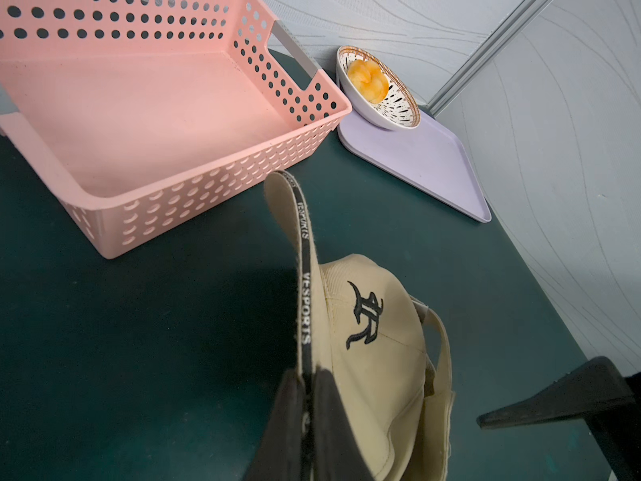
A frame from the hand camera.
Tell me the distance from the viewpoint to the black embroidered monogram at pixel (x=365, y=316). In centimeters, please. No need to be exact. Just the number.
19
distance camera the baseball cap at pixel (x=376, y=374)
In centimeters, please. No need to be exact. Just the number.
19
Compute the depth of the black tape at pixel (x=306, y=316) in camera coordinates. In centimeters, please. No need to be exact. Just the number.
8
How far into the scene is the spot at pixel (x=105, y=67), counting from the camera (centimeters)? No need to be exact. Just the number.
25
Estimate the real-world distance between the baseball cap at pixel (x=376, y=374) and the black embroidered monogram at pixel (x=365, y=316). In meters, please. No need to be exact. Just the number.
0.04
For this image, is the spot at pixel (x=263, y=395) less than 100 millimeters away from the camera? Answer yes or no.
no
